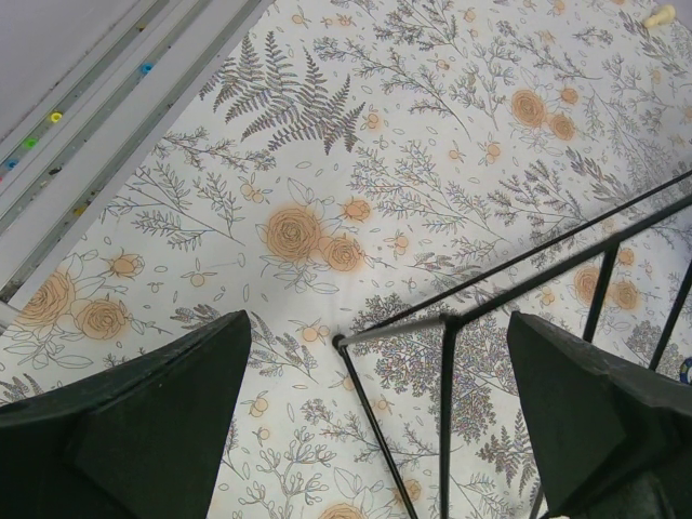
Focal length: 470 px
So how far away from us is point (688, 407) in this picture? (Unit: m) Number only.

0.068

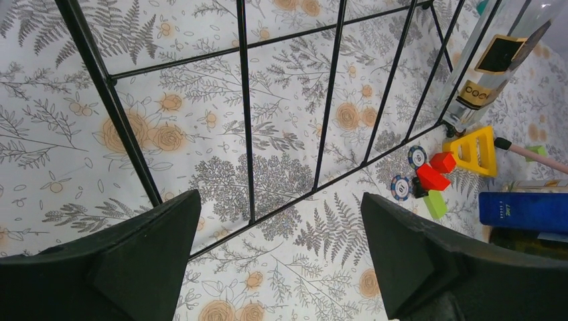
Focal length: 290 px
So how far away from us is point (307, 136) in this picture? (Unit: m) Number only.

0.379

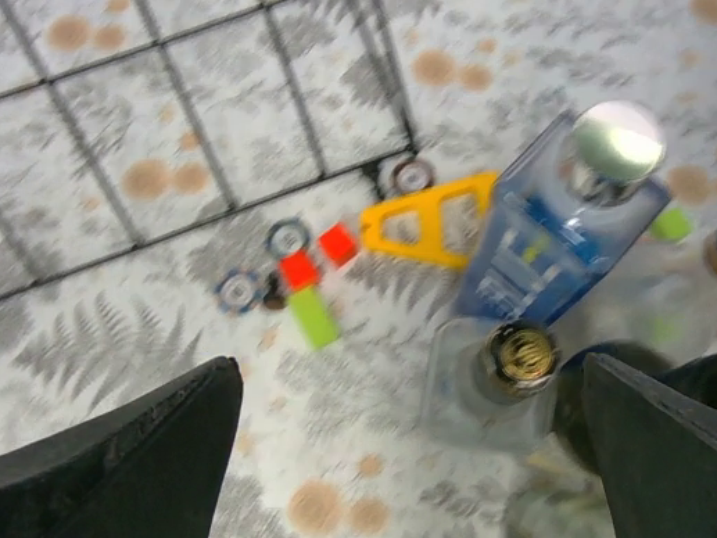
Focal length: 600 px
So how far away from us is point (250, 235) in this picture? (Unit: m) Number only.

0.544

